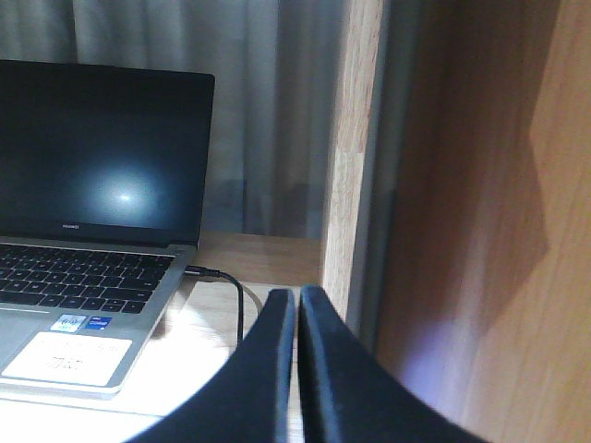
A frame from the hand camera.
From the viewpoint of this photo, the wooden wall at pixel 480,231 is 41.9 centimeters away.
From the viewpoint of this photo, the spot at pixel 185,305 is 45.8 centimeters away.
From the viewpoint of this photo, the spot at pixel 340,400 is 6.9 centimeters away.
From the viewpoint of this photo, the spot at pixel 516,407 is 37.2 centimeters away.
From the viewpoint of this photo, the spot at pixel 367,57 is 25.7 centimeters away.
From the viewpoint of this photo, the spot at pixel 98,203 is 55.1 centimeters away.
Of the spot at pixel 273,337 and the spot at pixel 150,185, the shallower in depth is the spot at pixel 273,337.
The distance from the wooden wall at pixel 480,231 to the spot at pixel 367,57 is 23.2 centimeters.
